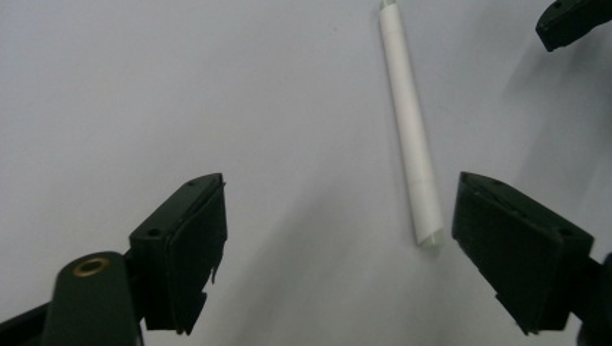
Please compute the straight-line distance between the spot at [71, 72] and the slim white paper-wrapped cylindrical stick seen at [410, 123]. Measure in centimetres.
20.2

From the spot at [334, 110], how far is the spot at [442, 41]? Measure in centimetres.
8.1

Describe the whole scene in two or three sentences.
A slim white cylindrical stick lies on a plain, pale grey surface. Dark gripper jaws reach in from the lower left and lower right, and part of another dark object shows at the top right corner. Soft shadows fall across the otherwise bare surface.

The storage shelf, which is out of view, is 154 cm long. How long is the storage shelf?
154 cm

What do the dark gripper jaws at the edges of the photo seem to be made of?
Dark plastic or rubber

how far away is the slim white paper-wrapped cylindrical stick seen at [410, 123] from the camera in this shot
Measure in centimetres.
16.4

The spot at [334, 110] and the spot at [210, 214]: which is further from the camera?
spot at [334, 110]

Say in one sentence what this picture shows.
The picture shows a slender white stick on a pale surface, with the dark jaws of a gripper in the foreground.

